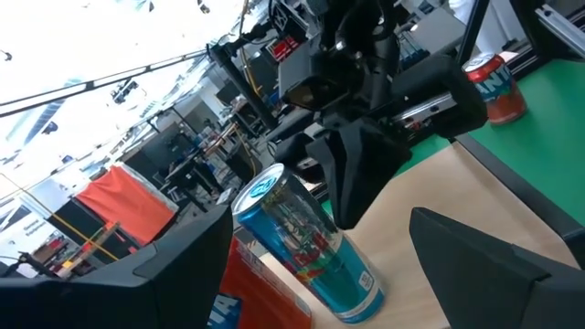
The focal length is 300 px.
### How far is the spot at 522,69 from where the picture was taken (m)? Roughly is fine.
Approx. 0.6 m

### Verify: the spot at 227,158 has smaller depth from the camera than the spot at 164,297.
No

### Camera-to-spot at 72,123 range (m)? Roughly is fine.
Approx. 4.5 m

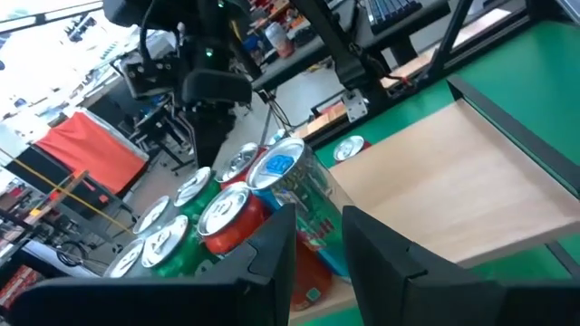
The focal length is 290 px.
### How far is the spot at 289,177 from where the picture was taken (m)? Roughly is fine.
Approx. 0.2 m

### Verify: the spot at 509,119 has smaller depth from the camera than the spot at 57,269.
Yes

### Camera-to-spot at 73,154 range (m)? Roughly is fine.
Approx. 4.3 m

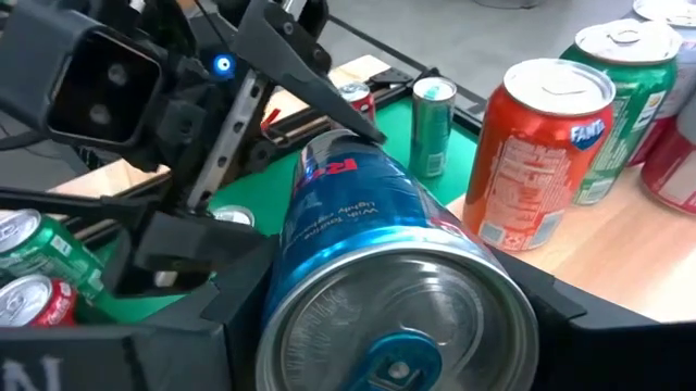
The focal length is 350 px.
### How far is the spot at 116,316 from where the picture was taken (m)? Roughly is fine.
Approx. 0.4 m

### Verify: the spot at 371,22 has smaller depth from the camera than the spot at 498,152.
No

### Camera-to-spot at 230,168 range (m)? Roughly is fine.
Approx. 0.2 m

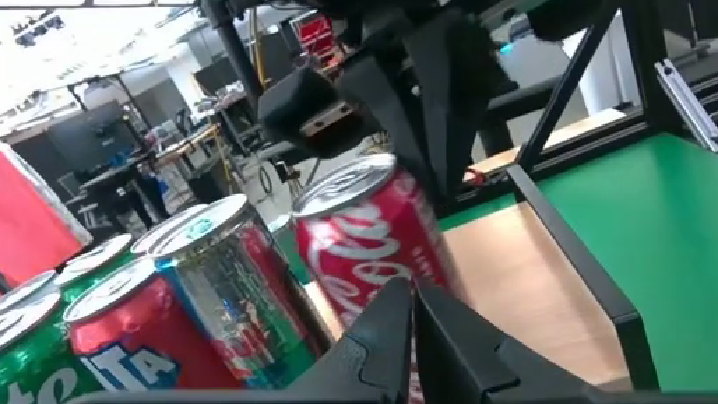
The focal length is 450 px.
### How far is the spot at 70,189 from where the picture was taken (m)? Roughly is fine.
Approx. 4.1 m

### Verify: the spot at 106,63 has smaller depth from the camera than the spot at 421,334.
No

### Camera-to-spot at 693,88 range (m)? Roughly is fine.
Approx. 0.7 m

